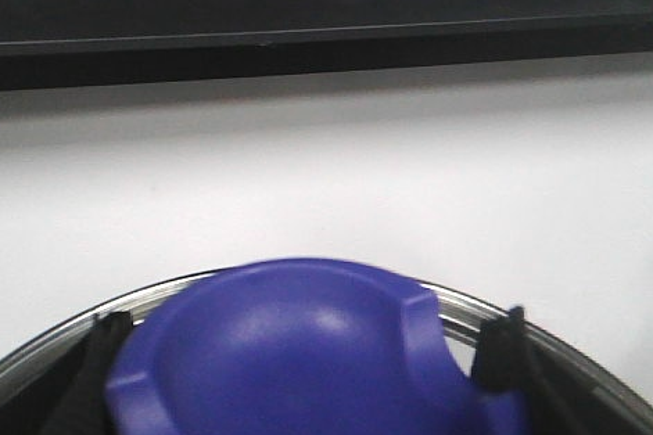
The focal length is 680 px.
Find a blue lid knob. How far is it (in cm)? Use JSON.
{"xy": [311, 396], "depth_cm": 10.2}
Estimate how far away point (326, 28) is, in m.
0.33
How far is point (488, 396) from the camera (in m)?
0.10
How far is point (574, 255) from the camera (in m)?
0.48
